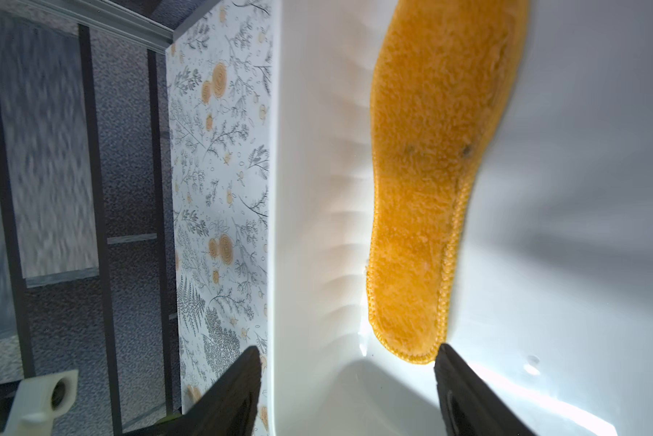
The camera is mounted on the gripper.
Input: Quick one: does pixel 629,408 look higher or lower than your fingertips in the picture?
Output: In the picture, pixel 629,408 appears lower than the fingertips.
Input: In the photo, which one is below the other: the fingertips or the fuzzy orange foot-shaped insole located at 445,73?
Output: In the photo, the fingertips are below the fuzzy orange foot-shaped insole located at 445,73.
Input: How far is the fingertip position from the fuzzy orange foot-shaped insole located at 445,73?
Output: 135 millimetres away.
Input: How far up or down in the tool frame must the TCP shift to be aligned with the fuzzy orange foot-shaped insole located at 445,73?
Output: It's 95 millimetres up in the gripper's frame.
